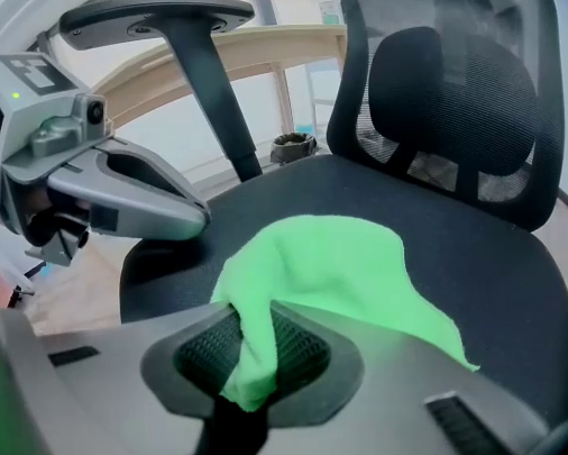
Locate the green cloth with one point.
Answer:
(346, 273)

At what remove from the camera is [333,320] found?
0.079m

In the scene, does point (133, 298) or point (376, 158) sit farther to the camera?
point (376, 158)

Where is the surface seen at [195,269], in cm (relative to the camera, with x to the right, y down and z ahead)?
(-7.9, 3.9, 13.9)

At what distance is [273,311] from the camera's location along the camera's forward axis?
9.6cm

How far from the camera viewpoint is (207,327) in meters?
0.067

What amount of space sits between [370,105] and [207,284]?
1.300ft

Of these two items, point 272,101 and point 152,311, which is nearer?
point 152,311

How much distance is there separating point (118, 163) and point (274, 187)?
18.4 centimetres

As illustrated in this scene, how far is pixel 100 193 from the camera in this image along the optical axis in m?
0.056

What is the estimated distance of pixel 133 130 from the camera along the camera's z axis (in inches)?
33.25

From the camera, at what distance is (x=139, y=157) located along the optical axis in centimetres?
9.3

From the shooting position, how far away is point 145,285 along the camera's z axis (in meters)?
0.123

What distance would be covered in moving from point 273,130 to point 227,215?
1.594m

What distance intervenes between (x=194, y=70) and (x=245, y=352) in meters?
0.292

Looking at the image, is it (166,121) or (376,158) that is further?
(166,121)

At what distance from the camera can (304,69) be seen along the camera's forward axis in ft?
3.200

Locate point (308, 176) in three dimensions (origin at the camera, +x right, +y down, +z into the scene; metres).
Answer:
(0.039, -0.078, 0.256)
